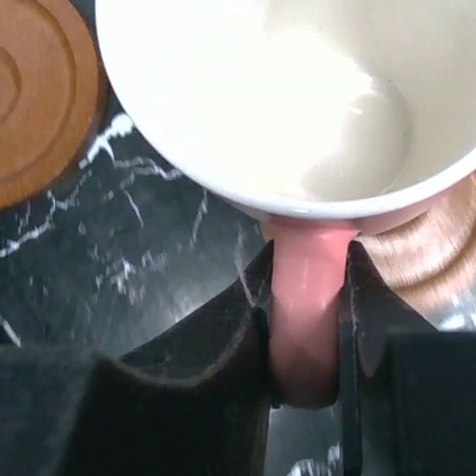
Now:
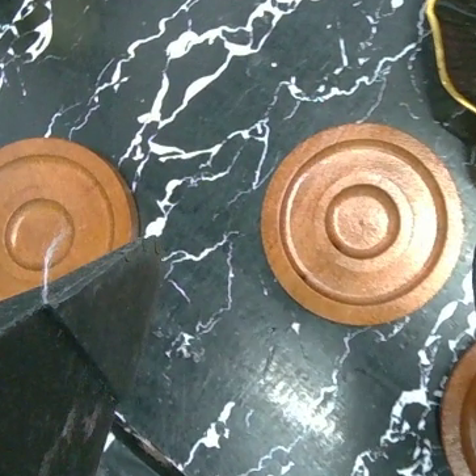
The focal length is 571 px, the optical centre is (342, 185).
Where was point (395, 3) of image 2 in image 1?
out of view
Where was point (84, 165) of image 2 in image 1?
[55, 16]
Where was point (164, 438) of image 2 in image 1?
hidden
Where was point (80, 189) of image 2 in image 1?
[42, 45]
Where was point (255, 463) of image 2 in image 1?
hidden
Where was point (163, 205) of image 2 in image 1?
hidden
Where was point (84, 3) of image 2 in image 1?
out of view
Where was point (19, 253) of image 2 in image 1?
out of view
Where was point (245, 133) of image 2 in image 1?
hidden
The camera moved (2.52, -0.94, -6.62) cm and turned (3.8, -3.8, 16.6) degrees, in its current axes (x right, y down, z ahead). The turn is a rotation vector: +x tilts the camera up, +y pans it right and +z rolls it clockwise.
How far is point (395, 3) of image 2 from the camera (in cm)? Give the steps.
Match in image 1: out of view, so can't triangulate
Estimated depth ≈ 33.9 cm
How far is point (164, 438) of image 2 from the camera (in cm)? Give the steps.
Match in image 1: hidden, so can't triangulate
Estimated depth ≈ 30.4 cm
